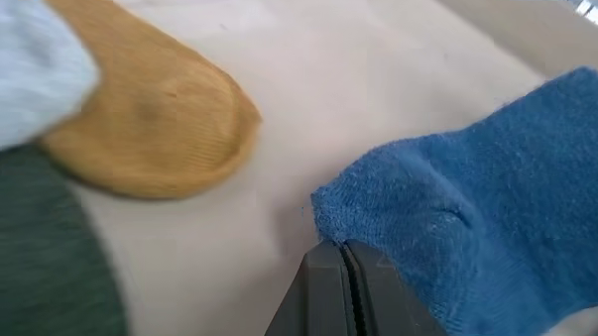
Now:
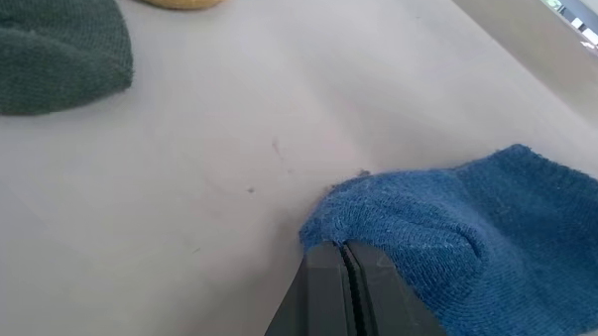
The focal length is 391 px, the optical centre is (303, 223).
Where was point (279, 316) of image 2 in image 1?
on the gripper
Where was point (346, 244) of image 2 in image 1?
on the gripper
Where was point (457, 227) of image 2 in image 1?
moved
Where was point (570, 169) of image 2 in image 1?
out of view
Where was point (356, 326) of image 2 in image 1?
on the gripper
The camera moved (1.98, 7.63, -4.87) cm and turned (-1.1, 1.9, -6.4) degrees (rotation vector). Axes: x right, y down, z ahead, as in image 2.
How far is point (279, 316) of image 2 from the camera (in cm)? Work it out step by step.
In image 1: it moves with the camera, so can't triangulate
Estimated depth ≈ 7.0 cm
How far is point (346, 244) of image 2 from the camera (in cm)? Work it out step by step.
In image 1: it moves with the camera, so can't triangulate
Estimated depth ≈ 9.6 cm
